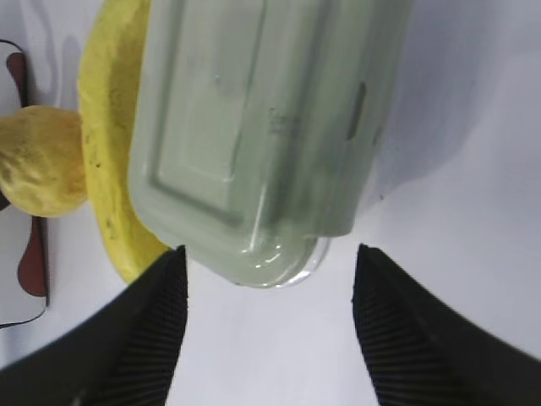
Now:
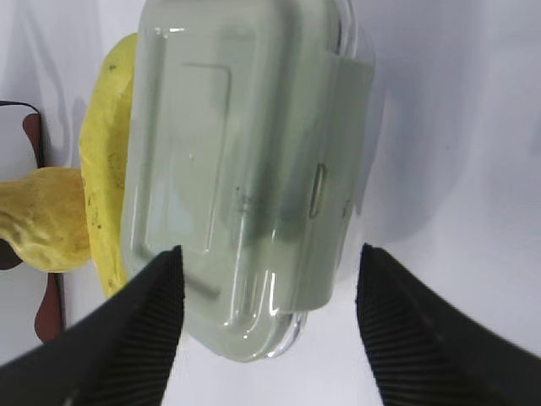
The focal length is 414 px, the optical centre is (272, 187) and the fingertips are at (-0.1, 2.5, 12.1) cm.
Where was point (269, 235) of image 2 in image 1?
[302, 157]
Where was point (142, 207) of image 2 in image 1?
[157, 135]
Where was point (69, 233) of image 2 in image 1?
[63, 173]
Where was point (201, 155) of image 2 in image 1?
[229, 75]
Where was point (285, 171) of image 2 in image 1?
[325, 90]
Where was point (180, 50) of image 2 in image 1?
out of view
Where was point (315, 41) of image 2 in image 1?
out of view
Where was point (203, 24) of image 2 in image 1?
out of view
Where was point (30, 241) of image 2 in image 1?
[20, 180]
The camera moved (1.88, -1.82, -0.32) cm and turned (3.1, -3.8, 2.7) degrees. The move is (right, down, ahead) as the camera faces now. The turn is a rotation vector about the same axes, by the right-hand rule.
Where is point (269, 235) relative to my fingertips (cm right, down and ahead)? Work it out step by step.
Match in image 1: (302, 157)
Lens distortion: small
Corrected for the turn = (302, 157) rotated by (-3.1, 3.8, -2.7) degrees = (329, 177)
Shift in x = 329 - 269 = 60 px
Pixels from centre = 329 - 272 = 57 px
Depth = (focal length * move right - pixels from centre * move ahead) / shift = (414 * 1.88 - 57 * (-0.32)) / 60 = (778.32 - (-18.24)) / 60 = 796.56 / 60 = 13.3 cm
Right of the camera = (x - centre x) * depth / focal length = (269 - 272) * 13.3 / 414 = -0.1 cm
Down from the camera = (y - centre y) * depth / focal length = (235 - 187) * 13.3 / 414 = 1.5 cm
From the fingertips = (right, down, depth) - fingertips = (-0.1, 1.5, 13.3) - (-0.1, 2.5, 12.1) = (0.0, -1.0, 1.2) cm
Between the fingers? maybe
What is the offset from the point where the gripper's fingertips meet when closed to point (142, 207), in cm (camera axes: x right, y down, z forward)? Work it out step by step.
Match in image 1: (157, 135)
Lens distortion: small
Corrected for the turn = (157, 135) rotated by (-3.1, 3.8, -2.7) degrees = (185, 163)
Shift in y = 163 - 207 = -44 px
Pixels from centre = 163 - 187 = -24 px
Depth = (focal length * move down - pixels from centre * move ahead) / shift = (414 * (-1.82) - (-24) * (-0.32)) / (-44) = (-753.48 - 7.68) / (-44) = -761.16 / (-44) = 17.3 cm
Right of the camera = (x - centre x) * depth / focal length = (142 - 272) * 17.3 / 414 = -5.4 cm
Down from the camera = (y - centre y) * depth / focal length = (207 - 187) * 17.3 / 414 = 0.8 cm
From the fingertips = (right, down, depth) - fingertips = (-5.4, 0.8, 17.3) - (-0.1, 2.5, 12.1) = (-5.3, -1.7, 5.2) cm
Between the fingers? no
